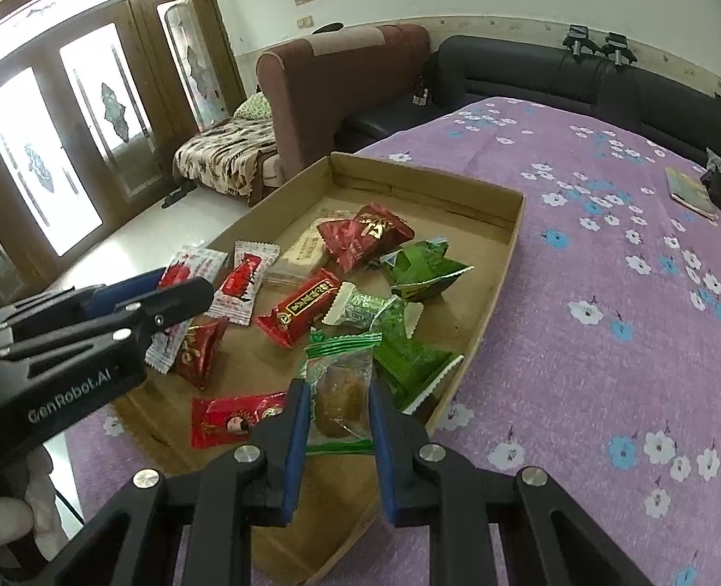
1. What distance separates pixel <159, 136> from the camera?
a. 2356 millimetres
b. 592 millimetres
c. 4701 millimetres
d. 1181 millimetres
a
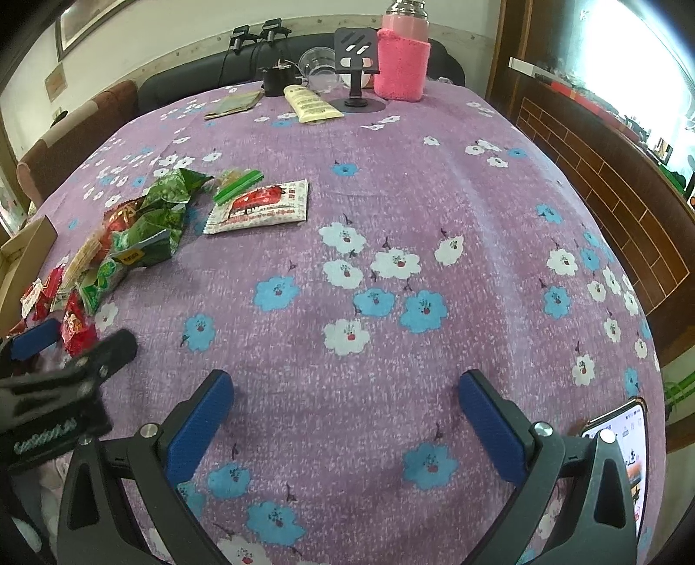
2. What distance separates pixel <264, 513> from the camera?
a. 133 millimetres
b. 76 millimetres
b
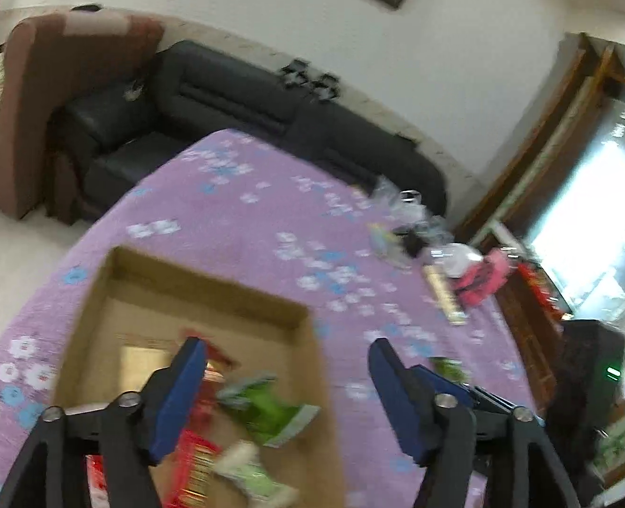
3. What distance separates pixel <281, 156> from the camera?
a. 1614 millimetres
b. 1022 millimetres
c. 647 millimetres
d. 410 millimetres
c
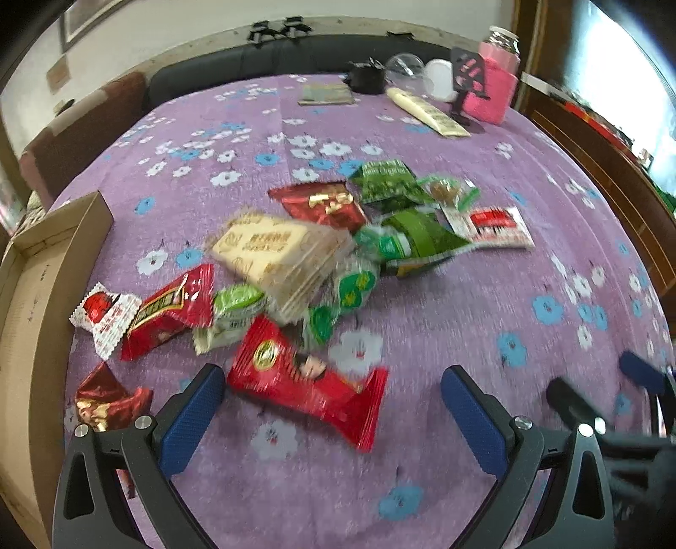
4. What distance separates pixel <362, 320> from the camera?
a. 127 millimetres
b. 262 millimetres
a
